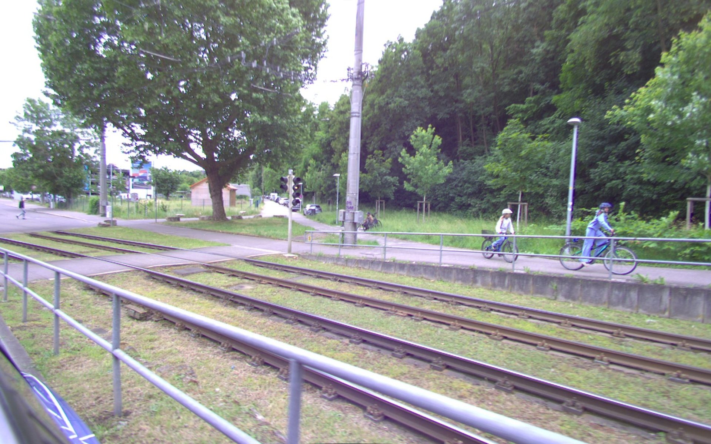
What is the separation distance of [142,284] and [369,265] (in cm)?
649

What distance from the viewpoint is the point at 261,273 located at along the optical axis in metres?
11.3

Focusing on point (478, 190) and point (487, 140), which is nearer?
point (478, 190)

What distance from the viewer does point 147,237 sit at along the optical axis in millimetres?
20235

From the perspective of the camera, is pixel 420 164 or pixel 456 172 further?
pixel 456 172

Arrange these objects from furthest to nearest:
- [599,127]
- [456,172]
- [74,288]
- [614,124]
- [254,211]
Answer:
[254,211] → [456,172] → [599,127] → [614,124] → [74,288]

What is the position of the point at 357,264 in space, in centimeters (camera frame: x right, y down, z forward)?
(26, 142, 1232)

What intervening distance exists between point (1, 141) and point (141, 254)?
30.2 meters

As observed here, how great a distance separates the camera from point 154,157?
2957cm

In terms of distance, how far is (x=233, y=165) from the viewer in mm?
30821

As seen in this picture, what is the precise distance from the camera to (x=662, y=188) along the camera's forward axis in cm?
1666

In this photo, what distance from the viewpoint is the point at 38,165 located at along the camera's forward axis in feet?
150

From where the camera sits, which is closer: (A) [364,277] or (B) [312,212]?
(A) [364,277]

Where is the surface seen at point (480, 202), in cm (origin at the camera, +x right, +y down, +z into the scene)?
(1106, -149, 3121)

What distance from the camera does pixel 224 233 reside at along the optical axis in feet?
73.9

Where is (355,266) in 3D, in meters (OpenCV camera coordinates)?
(0.17, 1.49, 12.30)

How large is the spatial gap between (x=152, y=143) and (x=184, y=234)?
10.3 meters

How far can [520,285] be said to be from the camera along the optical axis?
8.92m

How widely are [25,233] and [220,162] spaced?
12.6m

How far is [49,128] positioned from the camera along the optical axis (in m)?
48.8

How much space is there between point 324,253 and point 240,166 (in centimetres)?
2056

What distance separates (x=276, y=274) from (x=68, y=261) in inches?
266

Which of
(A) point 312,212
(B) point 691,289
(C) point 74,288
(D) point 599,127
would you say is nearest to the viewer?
(B) point 691,289
